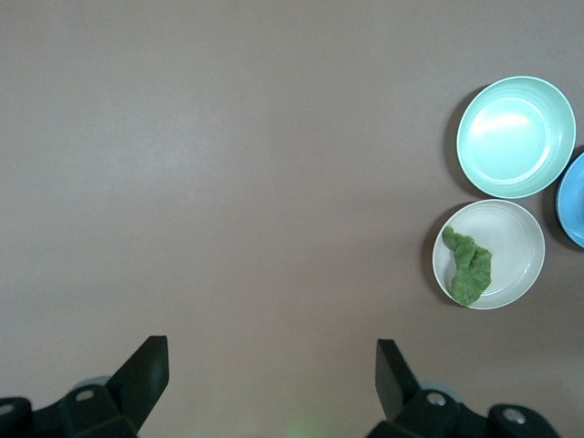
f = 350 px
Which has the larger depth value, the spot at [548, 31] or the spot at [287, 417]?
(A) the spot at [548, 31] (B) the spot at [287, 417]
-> B
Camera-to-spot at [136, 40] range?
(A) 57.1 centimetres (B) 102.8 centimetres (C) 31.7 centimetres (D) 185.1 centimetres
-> A
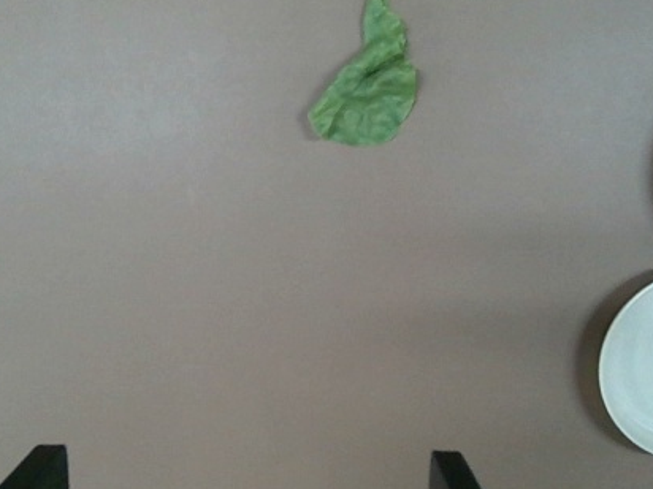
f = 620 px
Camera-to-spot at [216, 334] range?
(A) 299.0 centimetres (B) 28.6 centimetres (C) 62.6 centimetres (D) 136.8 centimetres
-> C
